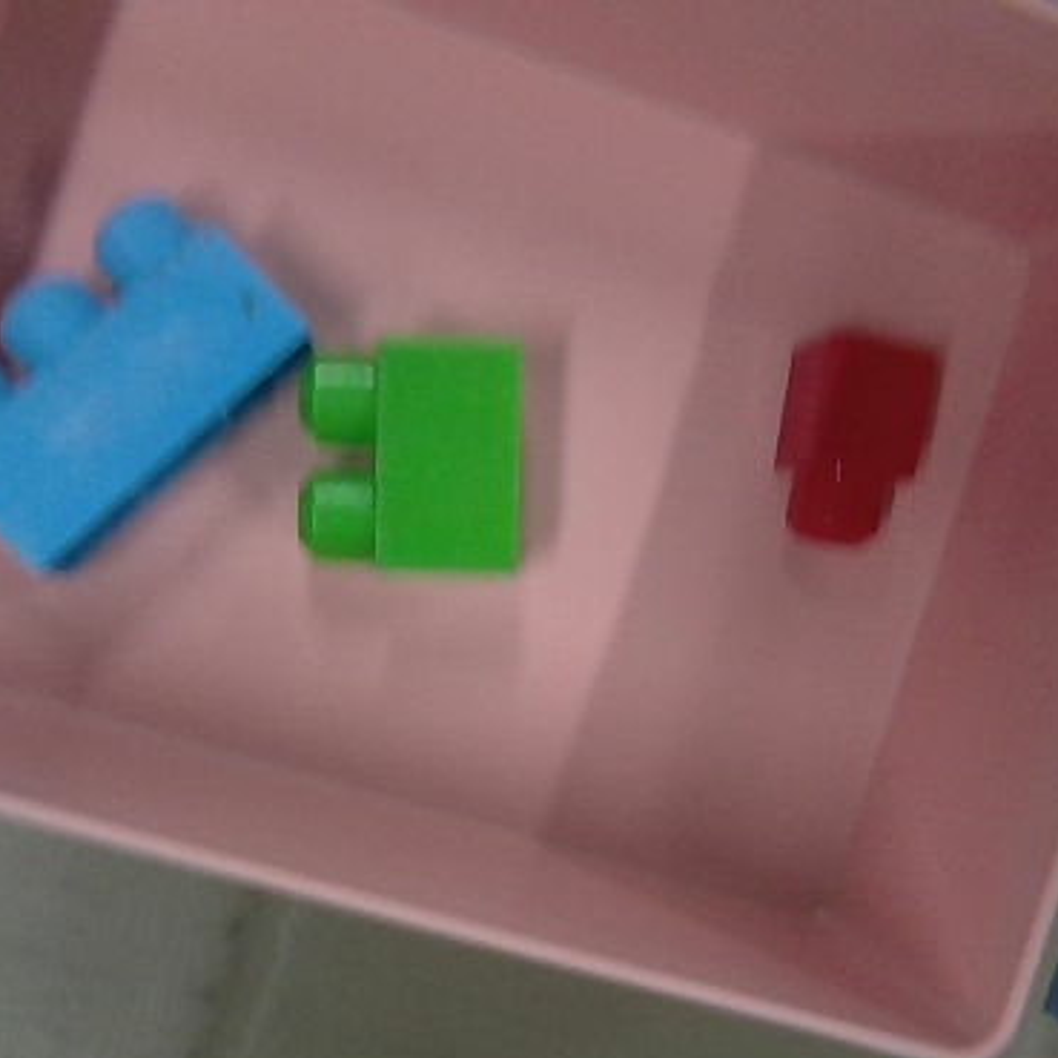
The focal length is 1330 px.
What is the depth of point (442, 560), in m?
0.35
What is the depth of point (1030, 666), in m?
0.34
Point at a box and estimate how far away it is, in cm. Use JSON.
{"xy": [718, 761], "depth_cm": 40.2}
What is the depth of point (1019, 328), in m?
0.40
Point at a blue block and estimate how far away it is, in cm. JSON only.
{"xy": [139, 374], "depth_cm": 33.7}
